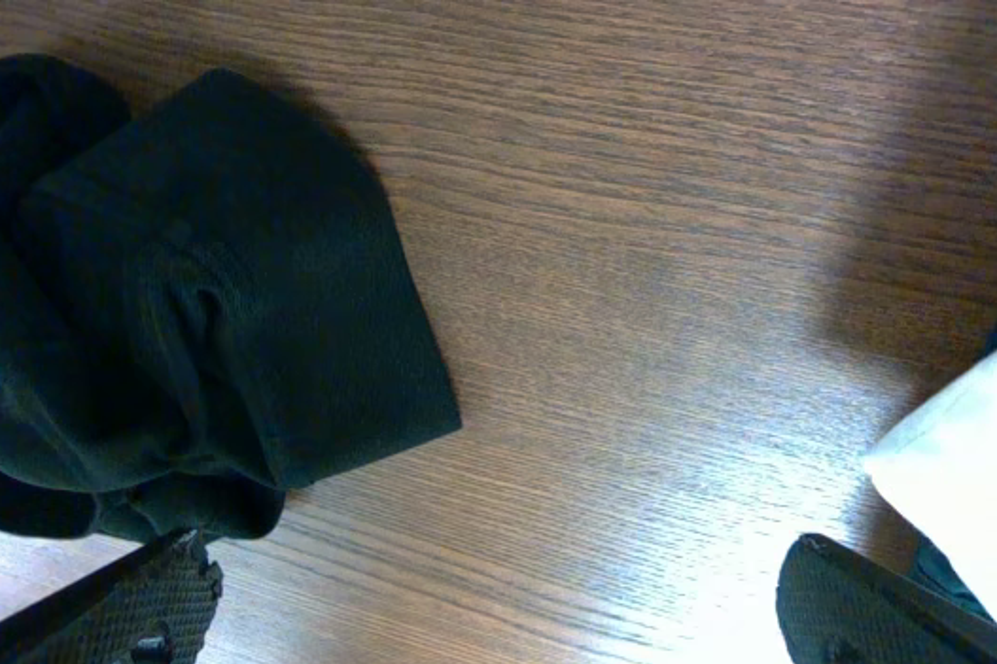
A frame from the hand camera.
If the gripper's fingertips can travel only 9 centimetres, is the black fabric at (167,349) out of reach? Yes.
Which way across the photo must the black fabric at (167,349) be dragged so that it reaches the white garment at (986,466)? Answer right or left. right
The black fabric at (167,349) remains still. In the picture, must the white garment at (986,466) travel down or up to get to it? up
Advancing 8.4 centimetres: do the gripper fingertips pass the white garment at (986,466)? Yes.
